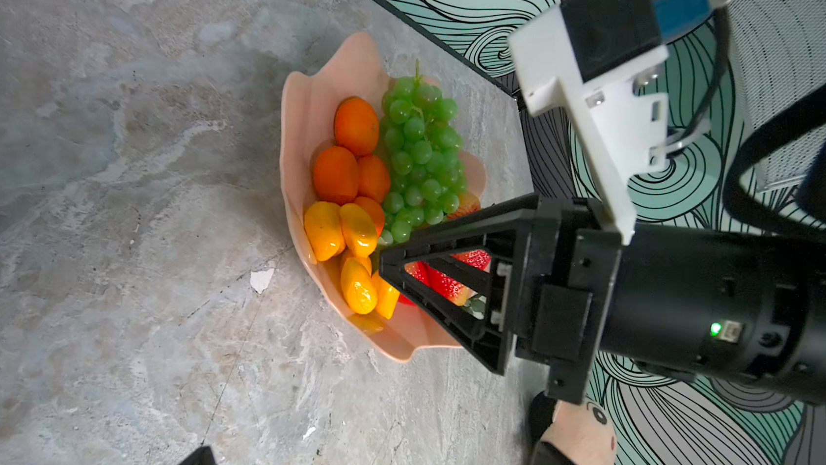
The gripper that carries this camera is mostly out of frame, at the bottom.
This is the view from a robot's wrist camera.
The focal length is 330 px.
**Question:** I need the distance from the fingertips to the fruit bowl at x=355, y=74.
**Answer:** 10.6 inches

